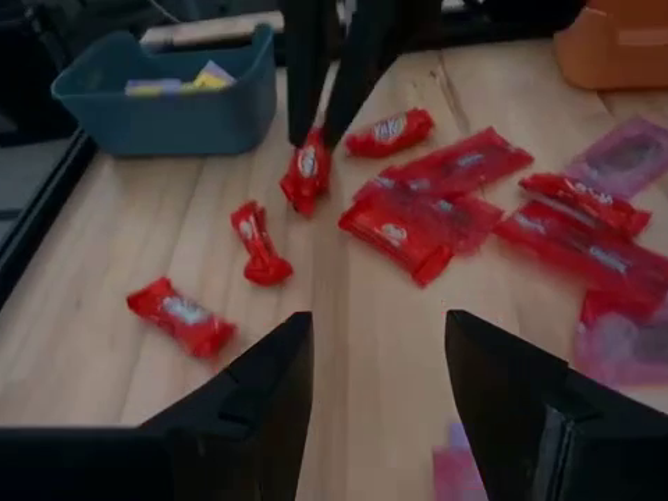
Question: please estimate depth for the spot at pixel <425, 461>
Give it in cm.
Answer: Approx. 24.0 cm

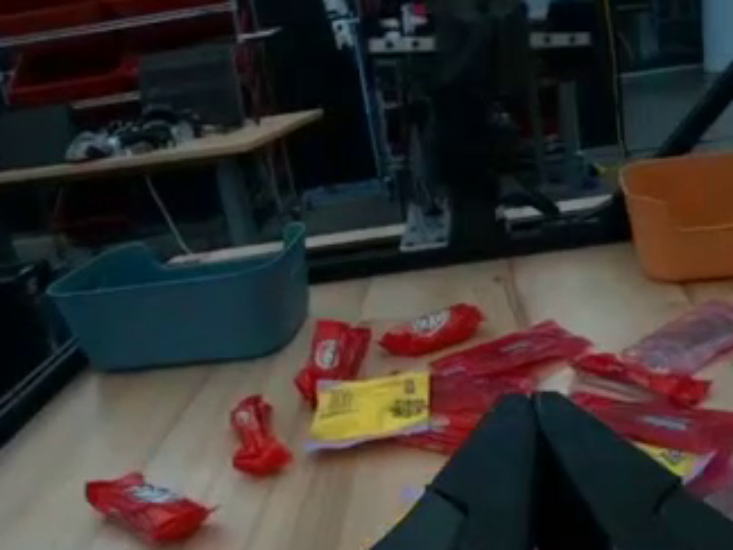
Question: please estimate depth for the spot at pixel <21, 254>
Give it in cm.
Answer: Approx. 367.2 cm

